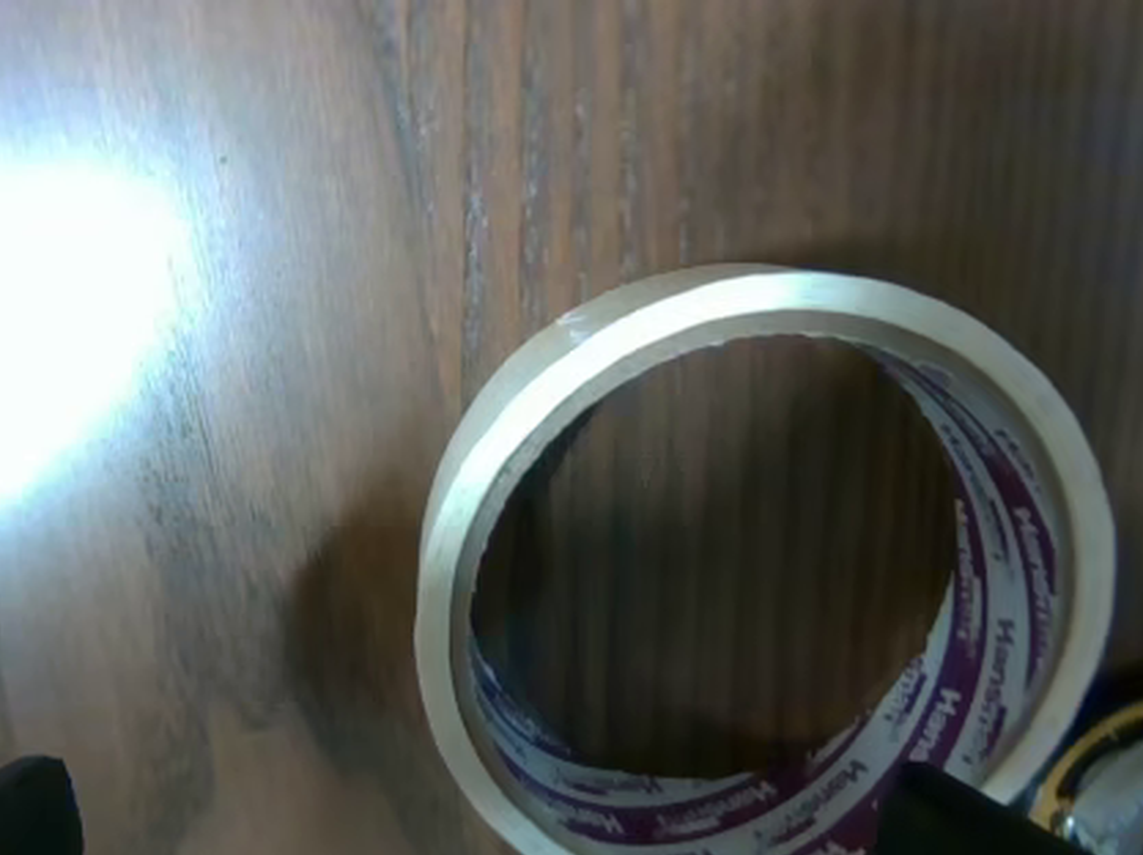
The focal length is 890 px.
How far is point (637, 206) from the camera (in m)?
0.121
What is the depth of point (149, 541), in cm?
13.3
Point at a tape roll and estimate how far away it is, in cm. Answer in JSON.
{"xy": [738, 848], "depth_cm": 13.2}
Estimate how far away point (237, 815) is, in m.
0.148
